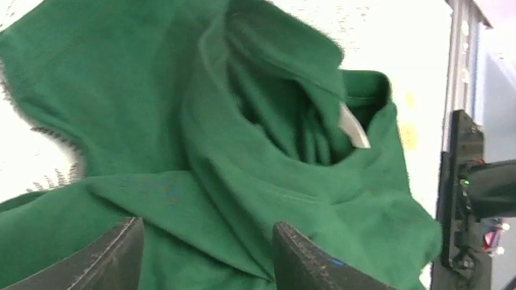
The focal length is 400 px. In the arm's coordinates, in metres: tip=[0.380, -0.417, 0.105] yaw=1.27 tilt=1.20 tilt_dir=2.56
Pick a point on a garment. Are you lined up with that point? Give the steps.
Garment: at (198, 97)
Going straight down, the gripper lands at: (121, 241)
Offset right in the picture ≈ 0.027 m
Offset up in the picture ≈ 0.078 m
Picture right, in the arm's axes = (cos(yaw), sin(yaw)) = (cos(1.27), sin(1.27)) = (0.296, 0.955)
Picture up, in the arm's axes = (-sin(yaw), cos(yaw)) = (-0.955, 0.296)
Move = offset right · picture right + offset up · picture up = 0.027 · (0.296, 0.955) + 0.078 · (-0.955, 0.296) = (-0.066, 0.049) m
Goal = tip + move = (0.380, -0.417) + (-0.066, 0.049) = (0.314, -0.368) m
Distance to move = √((-0.066)² + 0.049²) = 0.082 m
Lined up (within 0.02 m)? 0.082 ≥ 0.02, so no
